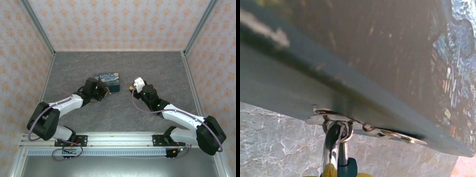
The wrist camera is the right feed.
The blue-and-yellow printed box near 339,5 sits 0.054 meters from the camera.
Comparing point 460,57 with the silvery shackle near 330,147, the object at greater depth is point 460,57.
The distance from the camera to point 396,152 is 0.351 meters.
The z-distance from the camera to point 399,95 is 0.076 meters.
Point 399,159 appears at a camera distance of 0.366 meters.
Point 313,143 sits 0.210 meters from the camera.
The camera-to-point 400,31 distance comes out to 0.074 meters.
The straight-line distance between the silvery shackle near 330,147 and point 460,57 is 0.067 meters.
